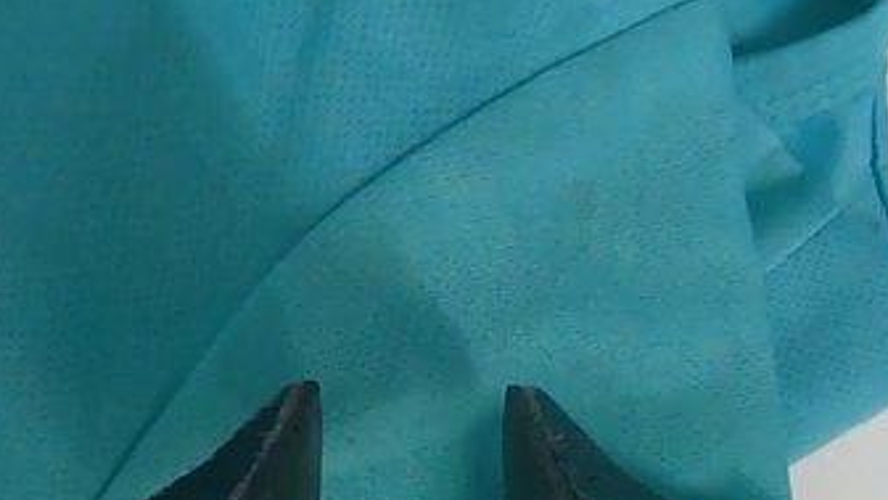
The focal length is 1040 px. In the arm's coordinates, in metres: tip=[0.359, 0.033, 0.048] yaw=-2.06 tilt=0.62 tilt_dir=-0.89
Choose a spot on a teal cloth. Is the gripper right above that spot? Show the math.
Teal cloth: at (93, 46)
Spot straight below the gripper: (384, 369)
Error right in the image ~ -0.039 m
Error up in the image ~ 0.050 m
Image right, in the arm's axes = (cos(yaw), sin(yaw)) = (cos(-2.06), sin(-2.06)) = (-0.470, -0.883)
Image up, in the arm's axes = (-sin(yaw), cos(yaw)) = (0.883, -0.470)
Move = error right * image right + error up * image up = -0.039 * (-0.470, -0.883) + 0.050 * (0.883, -0.470) = (0.062, 0.011) m
New position = tip + move = (0.359, 0.033) + (0.062, 0.011) = (0.421, 0.044) m
Length of the move = sqrt(0.062**2 + 0.011**2) = 0.063 m
Lined up (within 0.02 m)? 0.063 >= 0.02, so no
